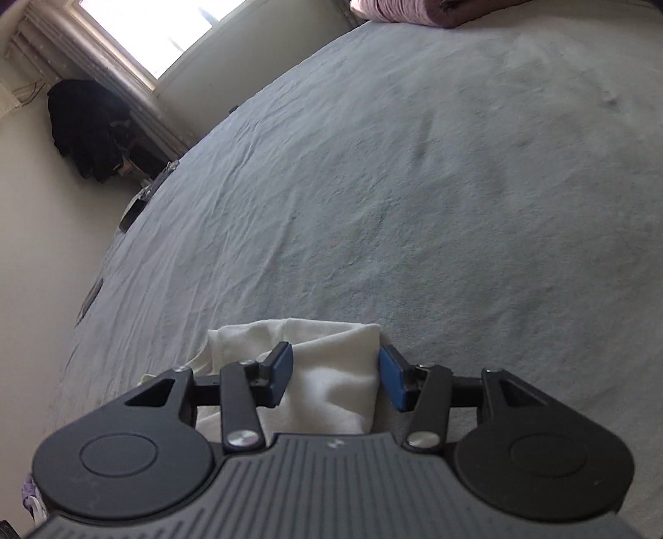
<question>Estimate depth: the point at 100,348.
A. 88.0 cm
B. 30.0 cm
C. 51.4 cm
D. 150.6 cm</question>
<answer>C. 51.4 cm</answer>
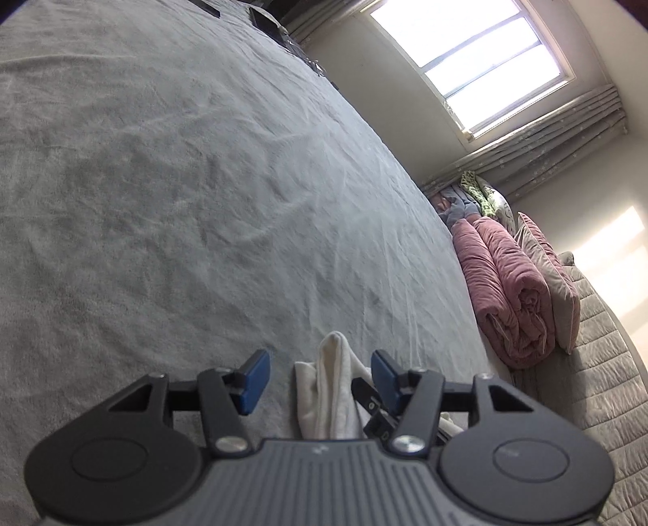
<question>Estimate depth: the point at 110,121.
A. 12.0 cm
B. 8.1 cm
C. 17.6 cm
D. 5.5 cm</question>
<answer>C. 17.6 cm</answer>
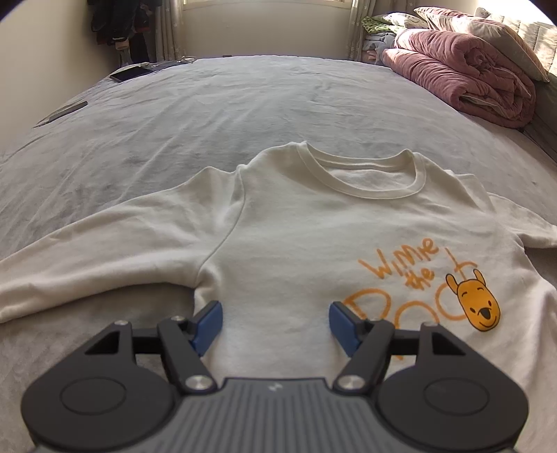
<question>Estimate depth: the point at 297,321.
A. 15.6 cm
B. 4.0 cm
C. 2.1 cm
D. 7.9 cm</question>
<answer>A. 15.6 cm</answer>
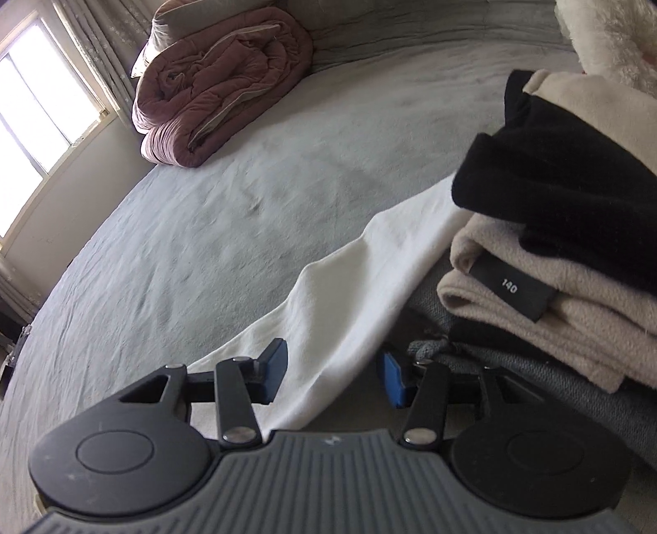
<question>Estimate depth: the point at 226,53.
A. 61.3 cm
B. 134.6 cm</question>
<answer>A. 61.3 cm</answer>
